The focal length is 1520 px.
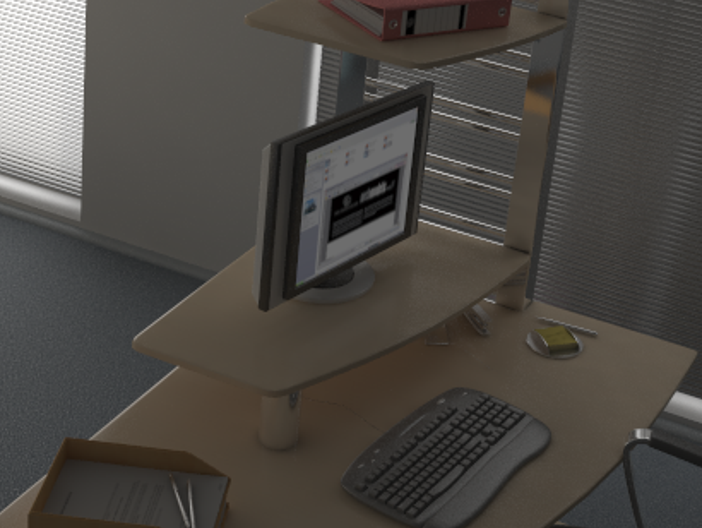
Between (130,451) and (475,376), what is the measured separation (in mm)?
851

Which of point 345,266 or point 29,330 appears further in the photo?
point 29,330

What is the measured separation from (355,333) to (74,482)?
0.67 m

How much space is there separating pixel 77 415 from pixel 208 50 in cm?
120

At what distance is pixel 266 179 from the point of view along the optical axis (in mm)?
3022

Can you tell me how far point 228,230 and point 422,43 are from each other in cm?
209

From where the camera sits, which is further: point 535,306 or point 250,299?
point 535,306

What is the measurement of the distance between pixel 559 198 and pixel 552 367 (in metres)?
1.19

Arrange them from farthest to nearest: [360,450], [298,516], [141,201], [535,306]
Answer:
[141,201] > [535,306] > [360,450] > [298,516]

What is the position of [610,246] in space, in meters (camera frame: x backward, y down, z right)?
(-4.51, -0.05, 0.77)

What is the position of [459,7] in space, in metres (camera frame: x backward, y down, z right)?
(-3.11, -0.53, 0.22)

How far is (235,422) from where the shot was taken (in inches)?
124

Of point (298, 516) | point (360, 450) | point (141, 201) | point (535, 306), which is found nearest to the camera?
point (298, 516)

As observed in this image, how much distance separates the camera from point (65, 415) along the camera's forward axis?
440cm

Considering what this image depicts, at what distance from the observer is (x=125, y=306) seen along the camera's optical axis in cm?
495

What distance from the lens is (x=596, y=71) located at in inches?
170

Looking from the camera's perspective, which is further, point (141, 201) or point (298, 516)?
point (141, 201)

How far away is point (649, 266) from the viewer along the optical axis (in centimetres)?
447

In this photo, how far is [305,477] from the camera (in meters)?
3.00

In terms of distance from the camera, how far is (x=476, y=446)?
122 inches

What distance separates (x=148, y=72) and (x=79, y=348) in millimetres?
915

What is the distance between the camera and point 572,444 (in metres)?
3.17

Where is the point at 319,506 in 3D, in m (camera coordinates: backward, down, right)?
(-2.93, 0.45, -0.06)
